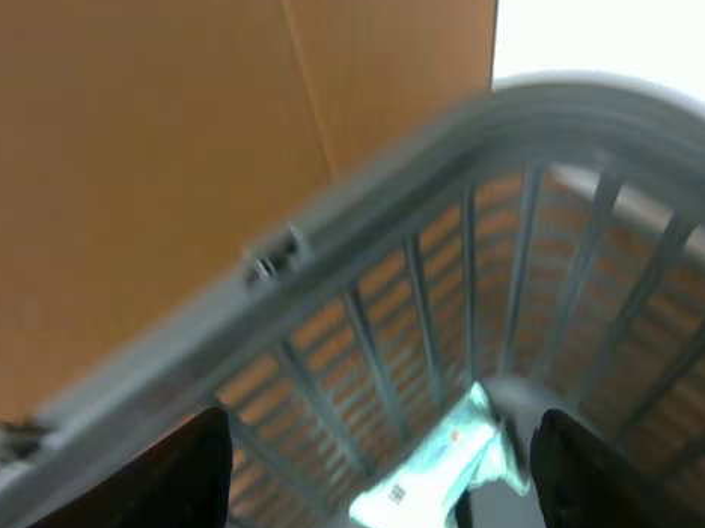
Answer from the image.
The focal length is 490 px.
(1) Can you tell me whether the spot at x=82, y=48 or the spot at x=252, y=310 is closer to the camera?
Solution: The spot at x=252, y=310
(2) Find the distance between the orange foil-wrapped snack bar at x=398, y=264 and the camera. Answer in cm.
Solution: Not in this picture
